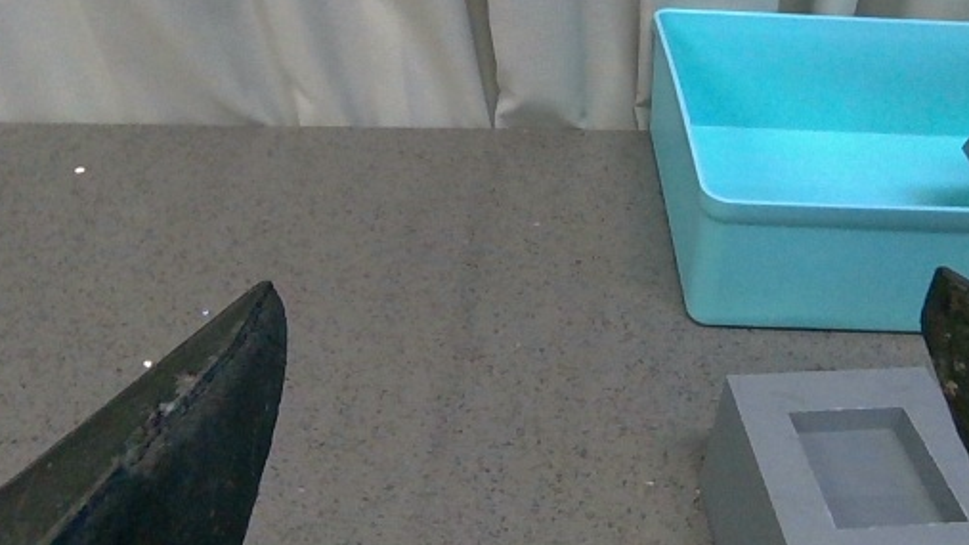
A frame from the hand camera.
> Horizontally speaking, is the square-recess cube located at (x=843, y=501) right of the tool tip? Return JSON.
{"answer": true}
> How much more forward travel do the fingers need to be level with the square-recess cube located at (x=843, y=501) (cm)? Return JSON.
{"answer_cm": 10.7}
